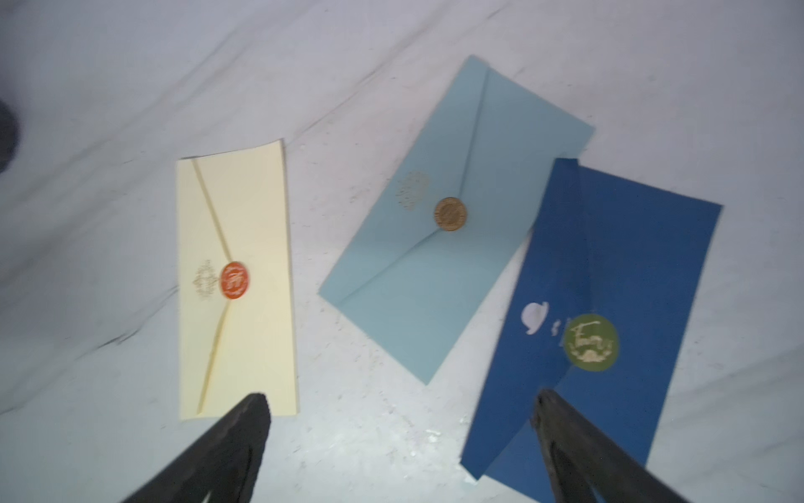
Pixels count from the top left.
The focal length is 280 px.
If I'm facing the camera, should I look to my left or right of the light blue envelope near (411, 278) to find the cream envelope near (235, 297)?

Right

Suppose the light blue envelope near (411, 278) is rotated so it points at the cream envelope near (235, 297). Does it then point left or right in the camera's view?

Left

